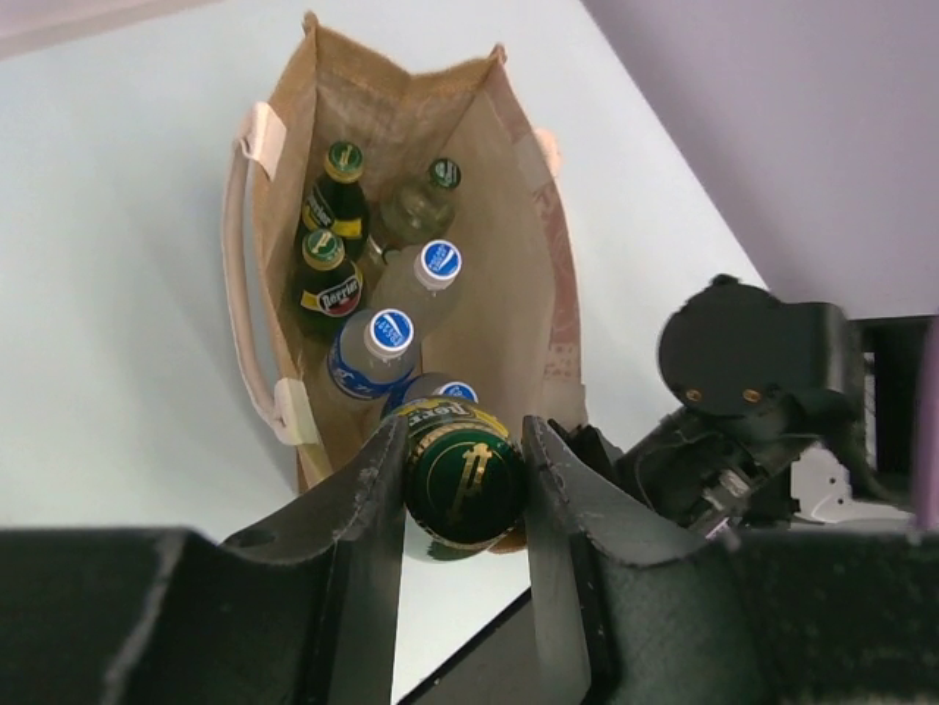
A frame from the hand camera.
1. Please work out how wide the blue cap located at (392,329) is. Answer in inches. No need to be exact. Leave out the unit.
1
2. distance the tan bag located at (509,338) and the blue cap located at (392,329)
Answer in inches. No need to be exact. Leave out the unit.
6
